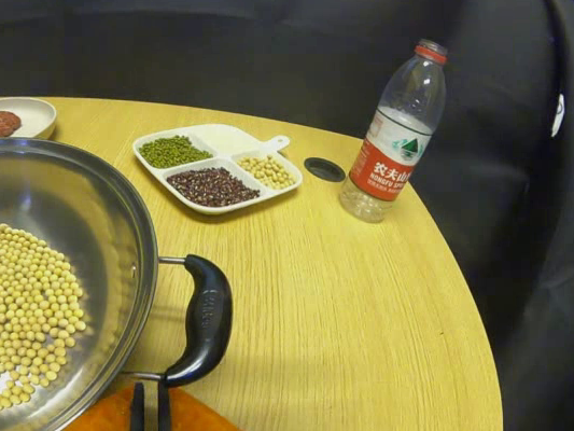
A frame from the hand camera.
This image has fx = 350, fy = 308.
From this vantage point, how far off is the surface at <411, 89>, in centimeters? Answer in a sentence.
The distance from the camera to the surface at <411, 89> is 29.6 centimeters.
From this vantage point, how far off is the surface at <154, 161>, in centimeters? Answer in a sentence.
The distance from the camera to the surface at <154, 161> is 34.6 centimeters.
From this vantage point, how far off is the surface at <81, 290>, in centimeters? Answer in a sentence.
The distance from the camera to the surface at <81, 290> is 18.3 centimeters.
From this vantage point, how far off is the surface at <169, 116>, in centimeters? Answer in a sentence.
The distance from the camera to the surface at <169, 116> is 48.9 centimeters.
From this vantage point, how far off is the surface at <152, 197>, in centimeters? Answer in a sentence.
The distance from the camera to the surface at <152, 197> is 31.4 centimeters.
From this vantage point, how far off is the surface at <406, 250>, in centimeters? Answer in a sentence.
The distance from the camera to the surface at <406, 250> is 35.7 centimeters.
